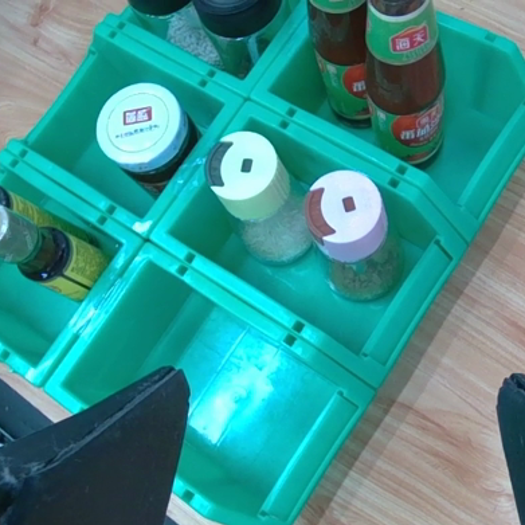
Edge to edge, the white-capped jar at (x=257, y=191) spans 2 in.
